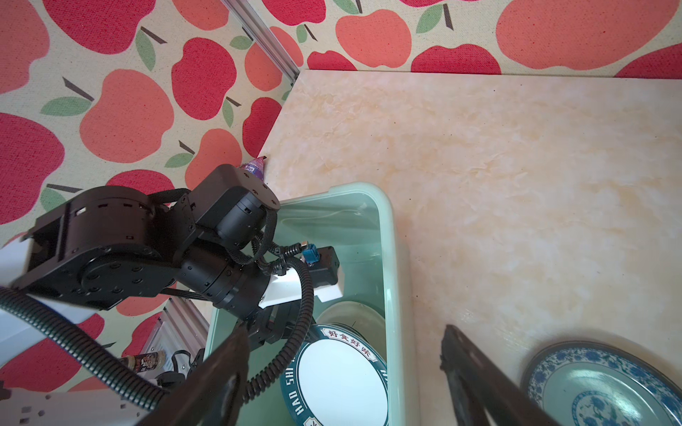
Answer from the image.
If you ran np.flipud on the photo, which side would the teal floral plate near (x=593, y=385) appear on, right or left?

Right.

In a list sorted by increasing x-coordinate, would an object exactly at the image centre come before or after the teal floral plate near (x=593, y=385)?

Before.

